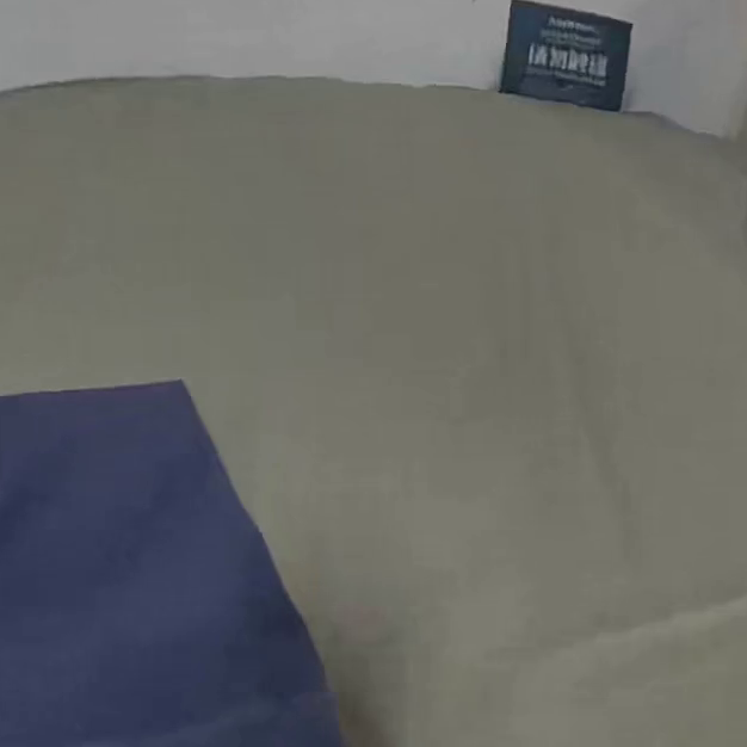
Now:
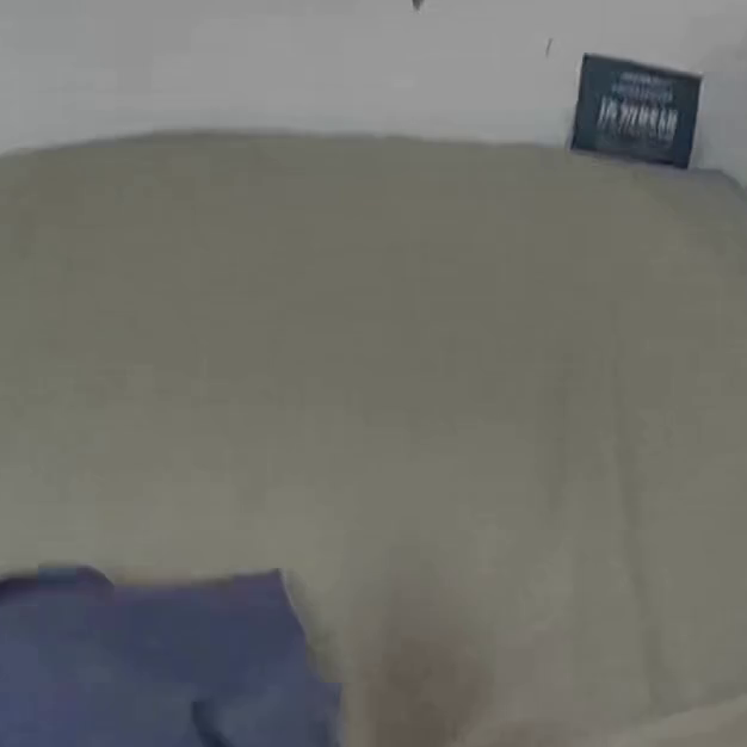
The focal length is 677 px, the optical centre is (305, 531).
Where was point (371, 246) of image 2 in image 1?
[297, 171]
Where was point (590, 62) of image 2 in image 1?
[518, 8]
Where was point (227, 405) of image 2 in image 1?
[143, 317]
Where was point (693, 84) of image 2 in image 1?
[624, 29]
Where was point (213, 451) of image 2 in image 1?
[127, 362]
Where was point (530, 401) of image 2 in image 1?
[474, 306]
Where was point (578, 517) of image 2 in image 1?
[536, 416]
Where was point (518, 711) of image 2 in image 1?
[491, 621]
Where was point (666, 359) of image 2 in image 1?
[614, 271]
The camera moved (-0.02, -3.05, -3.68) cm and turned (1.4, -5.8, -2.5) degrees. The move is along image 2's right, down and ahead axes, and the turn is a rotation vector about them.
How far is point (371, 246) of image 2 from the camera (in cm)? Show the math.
Same point in image 1: (297, 171)
Lens distortion: too large to triangulate
Depth by eye ≈ 49.1 cm
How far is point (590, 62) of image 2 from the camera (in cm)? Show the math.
Same point in image 1: (518, 8)
Lens distortion: too large to triangulate
Depth by eye ≈ 69.0 cm
